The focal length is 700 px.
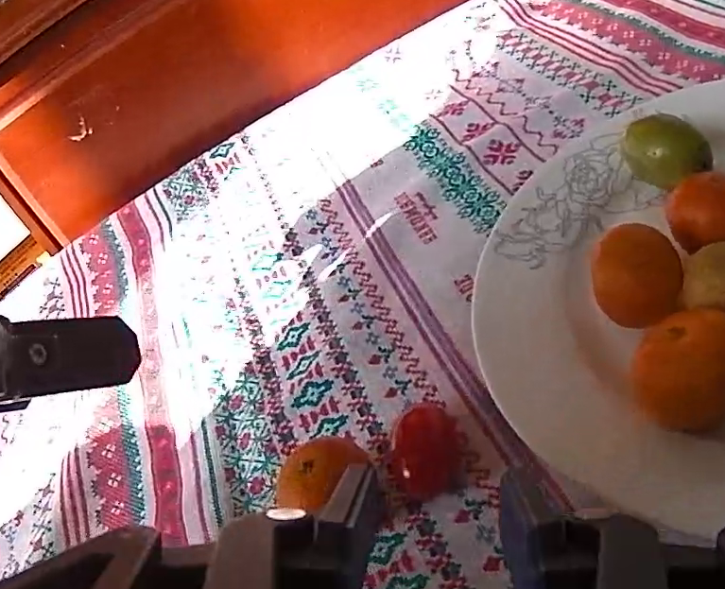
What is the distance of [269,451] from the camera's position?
241 millimetres

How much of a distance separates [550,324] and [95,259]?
29.3 cm

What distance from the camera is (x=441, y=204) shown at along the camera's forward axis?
0.30m

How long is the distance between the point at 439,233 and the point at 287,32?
190 mm

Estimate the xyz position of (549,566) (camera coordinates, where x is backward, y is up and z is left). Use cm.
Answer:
(-8.7, -3.7, -2.5)

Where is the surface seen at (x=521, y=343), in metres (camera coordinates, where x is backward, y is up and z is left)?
(-0.209, -0.015, -0.048)

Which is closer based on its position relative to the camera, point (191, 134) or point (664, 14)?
point (664, 14)

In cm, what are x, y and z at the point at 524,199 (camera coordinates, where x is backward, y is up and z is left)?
(-25.5, 3.6, -6.0)

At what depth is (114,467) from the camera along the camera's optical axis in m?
0.27

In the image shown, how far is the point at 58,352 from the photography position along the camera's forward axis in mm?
148

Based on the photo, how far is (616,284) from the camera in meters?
0.19

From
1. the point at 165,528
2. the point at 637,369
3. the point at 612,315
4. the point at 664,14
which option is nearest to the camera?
the point at 637,369

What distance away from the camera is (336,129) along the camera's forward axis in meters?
0.38

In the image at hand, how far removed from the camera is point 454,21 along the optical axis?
1.329 ft

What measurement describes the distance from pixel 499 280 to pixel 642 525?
149 mm

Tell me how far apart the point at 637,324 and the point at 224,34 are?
303 millimetres

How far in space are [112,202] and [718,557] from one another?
418mm

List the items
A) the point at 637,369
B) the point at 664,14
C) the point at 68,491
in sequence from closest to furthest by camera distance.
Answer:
the point at 637,369 → the point at 68,491 → the point at 664,14

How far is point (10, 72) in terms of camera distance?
368 millimetres

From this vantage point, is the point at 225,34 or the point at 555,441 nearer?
the point at 555,441

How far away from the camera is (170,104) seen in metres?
0.41

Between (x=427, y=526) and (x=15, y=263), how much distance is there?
49.4 cm

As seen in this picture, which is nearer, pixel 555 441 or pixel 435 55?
pixel 555 441
